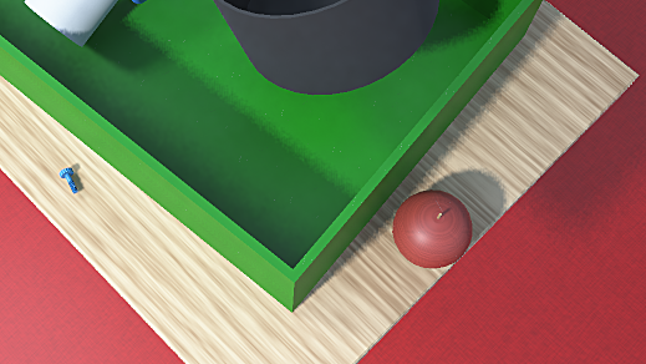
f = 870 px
In this picture, how far from the camera is the point at <93, 77>?
Answer: Around 36.6 inches
For this image, is the camera closer to the point at <90, 276> or not, when compared with the point at <301, 81>?
Answer: Nope
Would the point at <488, 218> be more than 20 inches from the camera in this shot?
Answer: Yep
Can you tell how far the point at <547, 354> is from the camera?
Answer: Around 70.6 inches
